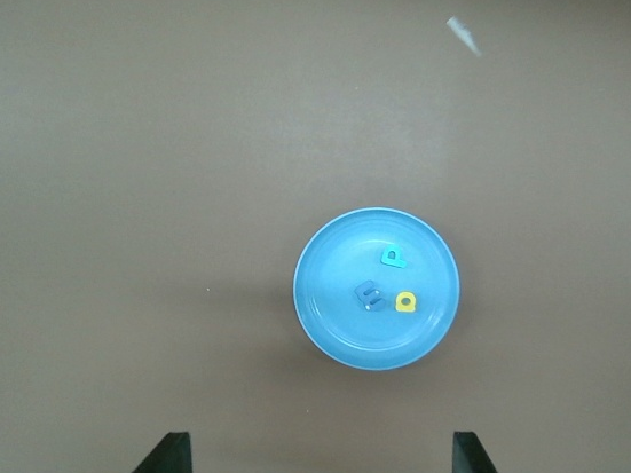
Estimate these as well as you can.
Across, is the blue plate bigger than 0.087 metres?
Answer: yes
